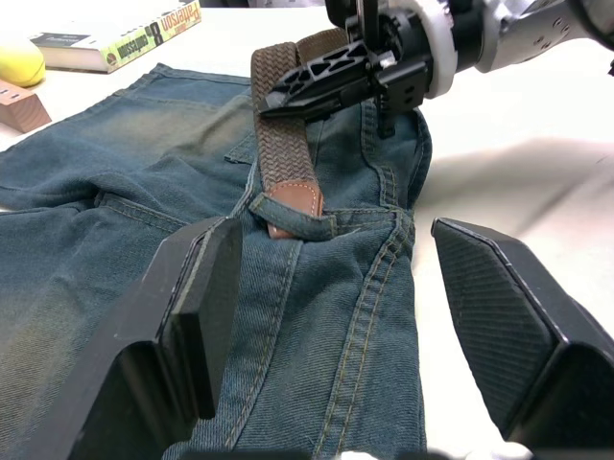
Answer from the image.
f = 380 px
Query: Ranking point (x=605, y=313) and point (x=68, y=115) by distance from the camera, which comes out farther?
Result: Point (x=68, y=115).
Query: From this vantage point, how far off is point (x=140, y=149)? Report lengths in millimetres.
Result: 349 millimetres.
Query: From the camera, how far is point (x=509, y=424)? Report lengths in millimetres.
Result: 65 millimetres.
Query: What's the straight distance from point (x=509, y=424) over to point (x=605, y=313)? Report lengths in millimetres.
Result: 162 millimetres.
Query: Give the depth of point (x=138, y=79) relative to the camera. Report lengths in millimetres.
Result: 506 millimetres.
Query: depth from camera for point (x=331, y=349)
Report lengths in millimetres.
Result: 171 millimetres.
